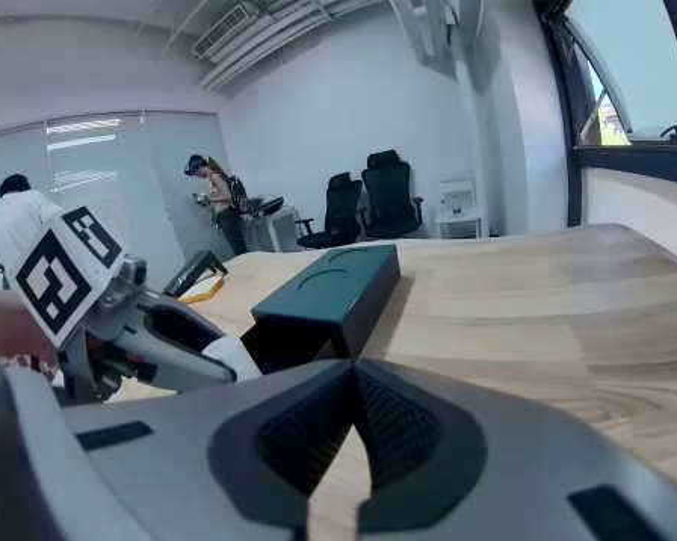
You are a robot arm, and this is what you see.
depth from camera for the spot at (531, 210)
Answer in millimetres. 1041 mm.
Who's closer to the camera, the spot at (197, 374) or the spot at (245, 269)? The spot at (197, 374).
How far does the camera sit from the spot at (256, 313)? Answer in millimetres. 313 mm.
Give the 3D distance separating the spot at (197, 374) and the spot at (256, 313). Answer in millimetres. 155 mm.
